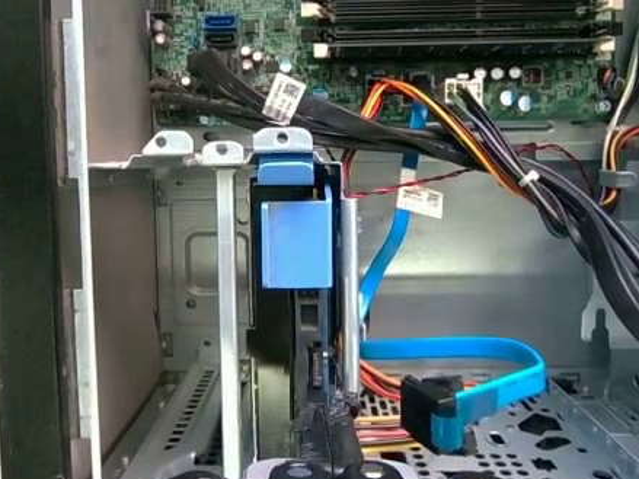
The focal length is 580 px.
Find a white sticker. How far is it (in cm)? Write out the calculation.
Position in the image: (284, 96)
Edge pixels: (272, 119), (292, 78)
Apparent size = sqrt((292 - 272)**2 + (119 - 78)**2) = 46 px
True size ~ 2.0 cm
Distance = focal length * true size / apparent size = 580 * 2.0 / 46 = 25.2 cm
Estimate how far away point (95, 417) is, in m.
0.17
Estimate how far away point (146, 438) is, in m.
0.24
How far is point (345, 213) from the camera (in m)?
0.18
